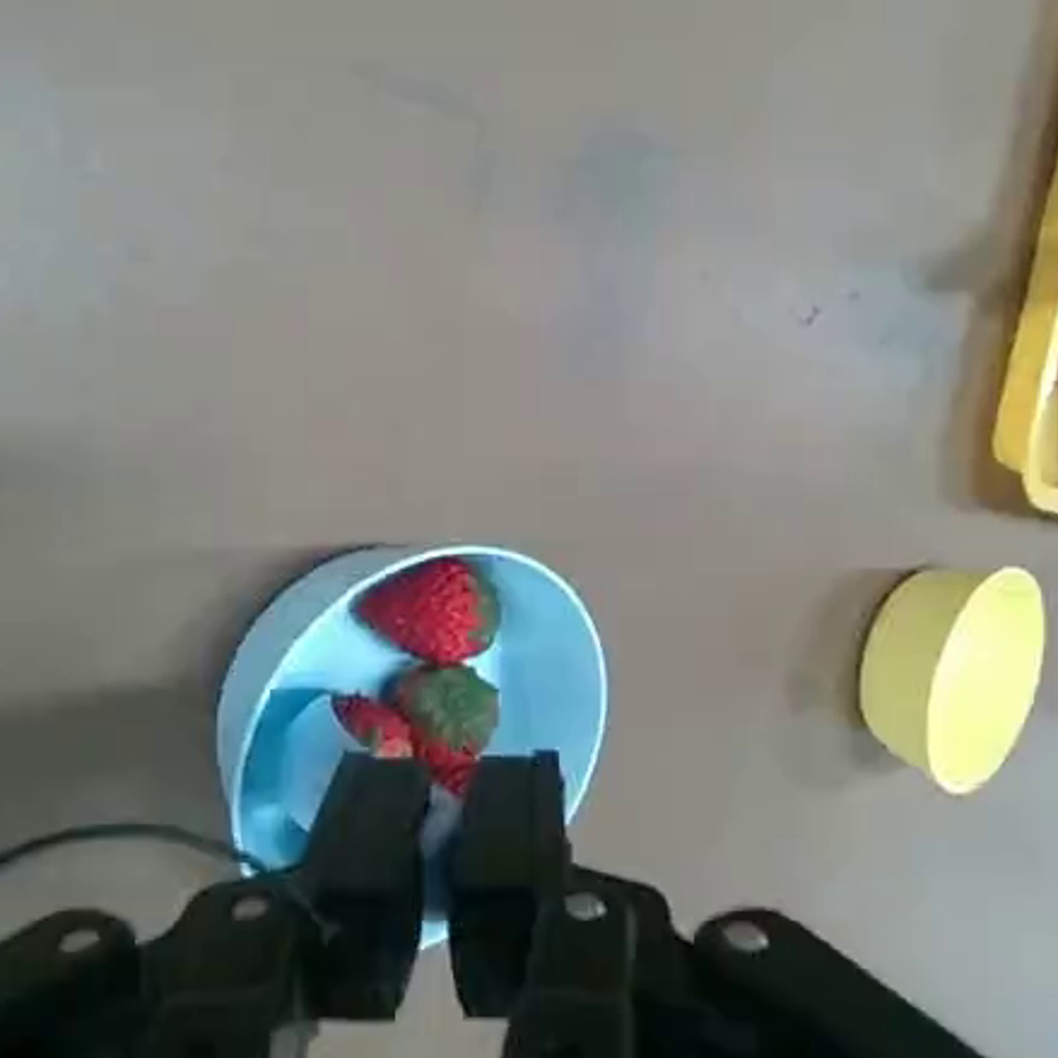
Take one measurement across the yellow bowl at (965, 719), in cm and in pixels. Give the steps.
Actual size ≈ 10.1 cm
Edge pixels: (924, 773), (975, 572)
Size in pixels = sqrt((975 - 924)^2 + (773 - 572)^2) = 207 px
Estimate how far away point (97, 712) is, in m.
0.246
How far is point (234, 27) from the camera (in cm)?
23.7
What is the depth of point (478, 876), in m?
0.114
